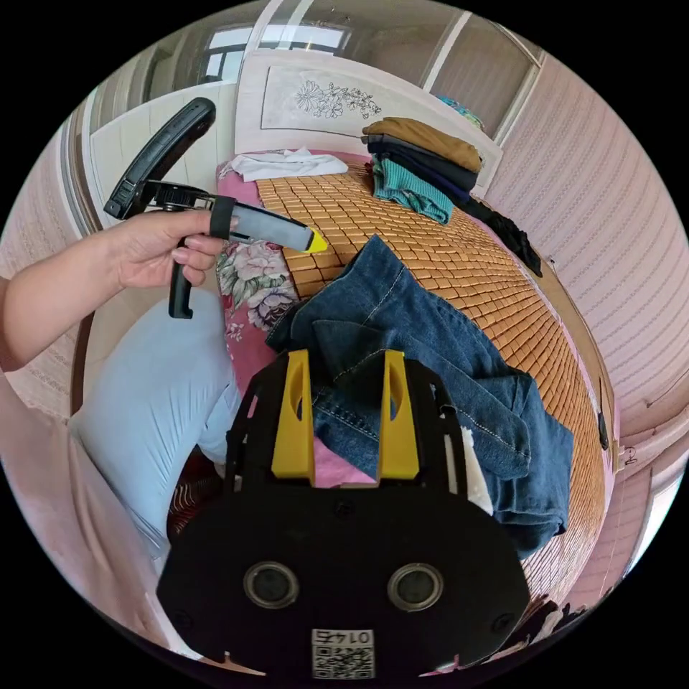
Operator: How far does the spot at <397, 226> lie from the point of view of this shot?
A: 26 cm
B: 60 cm
C: 91 cm
D: 40 cm
Robot: D
Operator: Guess how far the spot at <305, 448> is from the lens.
A: 33 cm
B: 11 cm
C: 19 cm
D: 7 cm
Robot: D
Operator: The spot at <302, 364> is how far from the spot at <397, 226>?
A: 88 cm
B: 43 cm
Robot: B
Operator: Give me the range from the camera to the spot at <190, 403>.
A: 10 cm
B: 21 cm
Robot: B
